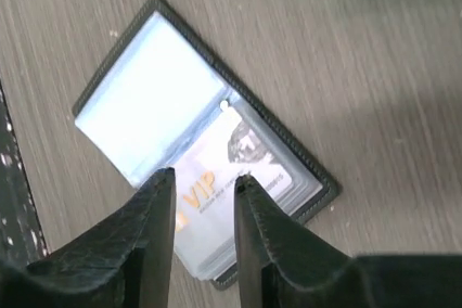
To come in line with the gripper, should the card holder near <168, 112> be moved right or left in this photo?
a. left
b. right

b

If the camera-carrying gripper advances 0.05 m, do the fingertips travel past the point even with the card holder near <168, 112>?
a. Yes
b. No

b

